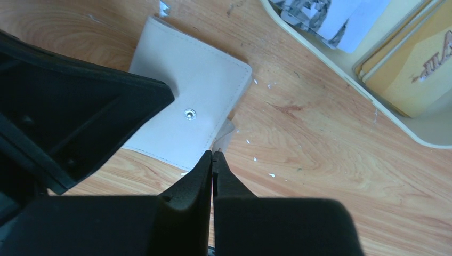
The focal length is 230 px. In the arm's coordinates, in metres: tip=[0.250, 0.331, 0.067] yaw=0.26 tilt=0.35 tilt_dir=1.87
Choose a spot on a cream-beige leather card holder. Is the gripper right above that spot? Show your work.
Cream-beige leather card holder: pixel (206, 76)
Where the gripper would land: (216, 130)
Error right in the image: about -0.006 m
Error up in the image: about 0.044 m
Image right, in the arm's axes = (cos(yaw), sin(yaw)) = (cos(0.26), sin(0.26)) = (0.966, 0.257)
Image up, in the arm's axes = (-sin(yaw), cos(yaw)) = (-0.257, 0.966)
Move = error right * image right + error up * image up = -0.006 * (0.966, 0.257) + 0.044 * (-0.257, 0.966) = (-0.017, 0.041) m
Target = tip + move = (0.250, 0.331) + (-0.017, 0.041) = (0.233, 0.372) m
Distance to move = sqrt((-0.017)^2 + 0.041^2) = 0.044 m
Lined up (within 0.02 m)? 0.044 >= 0.02, so no
